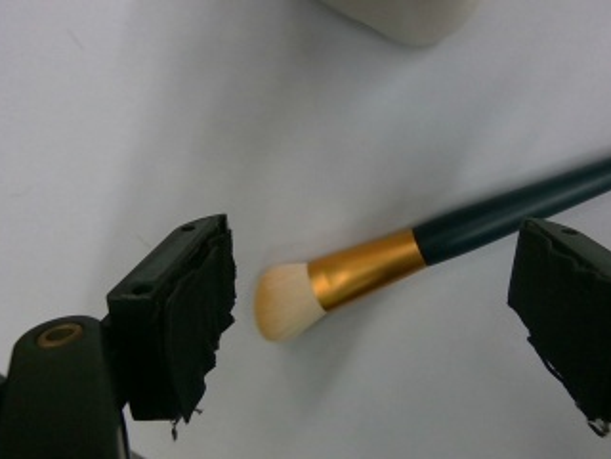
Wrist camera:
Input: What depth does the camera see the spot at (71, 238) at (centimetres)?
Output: Depth: 21.7 cm.
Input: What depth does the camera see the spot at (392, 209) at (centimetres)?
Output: Depth: 17.1 cm.
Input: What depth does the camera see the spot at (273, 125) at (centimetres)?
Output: Depth: 17.7 cm.
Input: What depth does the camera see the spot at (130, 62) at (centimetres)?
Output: Depth: 18.7 cm.
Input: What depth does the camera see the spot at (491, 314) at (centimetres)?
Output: Depth: 17.0 cm.
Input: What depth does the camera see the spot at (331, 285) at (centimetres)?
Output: Depth: 17.0 cm.
